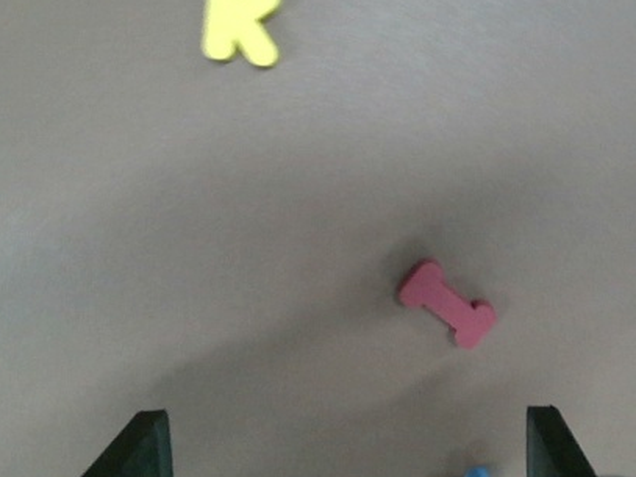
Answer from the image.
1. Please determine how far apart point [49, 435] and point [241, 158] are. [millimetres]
119 millimetres
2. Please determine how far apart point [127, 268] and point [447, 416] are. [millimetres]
122 millimetres
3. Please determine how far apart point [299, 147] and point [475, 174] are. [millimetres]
59 millimetres
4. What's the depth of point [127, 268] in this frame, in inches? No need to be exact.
8 inches
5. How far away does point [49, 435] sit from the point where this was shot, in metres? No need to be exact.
0.23 metres
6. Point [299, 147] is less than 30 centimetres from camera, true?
Yes
